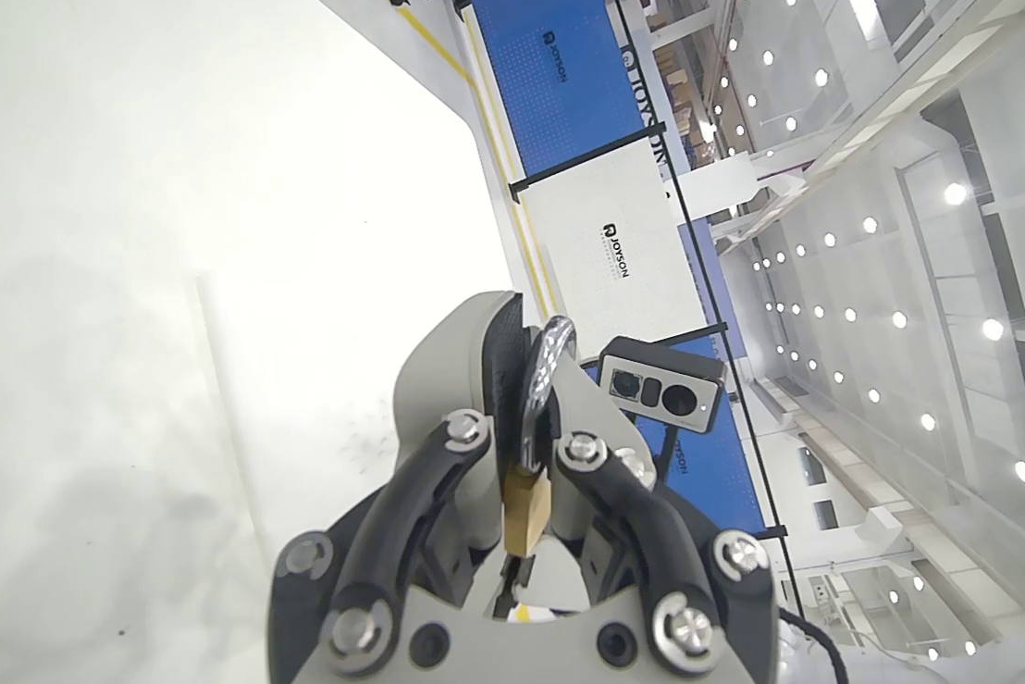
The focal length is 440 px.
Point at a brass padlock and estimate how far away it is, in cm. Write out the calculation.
Pixel: (524, 492)
Edge pixels: (526, 471), (526, 556)
Size in the image = 556 - 471 = 85 px
True size ~ 2.4 cm
Depth = focal length * true size / size in the image = 440 * 2.4 / 85 = 12.4 cm
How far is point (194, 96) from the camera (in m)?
0.255
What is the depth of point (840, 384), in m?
6.116
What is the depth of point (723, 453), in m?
2.960
